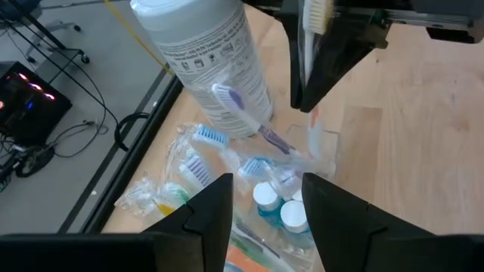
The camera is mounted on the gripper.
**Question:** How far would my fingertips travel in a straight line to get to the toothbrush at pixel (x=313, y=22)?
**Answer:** Right now, the toothbrush at pixel (x=313, y=22) is 11.1 cm from the gripper tips.

